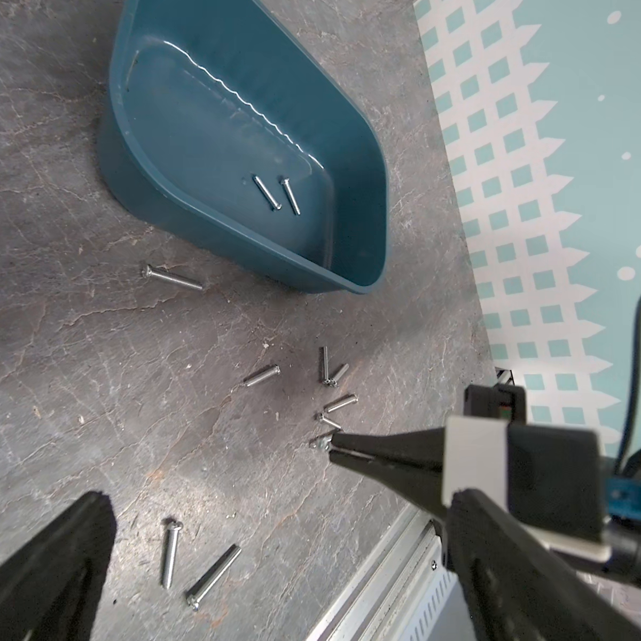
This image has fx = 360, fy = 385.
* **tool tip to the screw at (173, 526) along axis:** 3.0in
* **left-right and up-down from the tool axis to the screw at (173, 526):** left: 2.4in, down: 4.6in
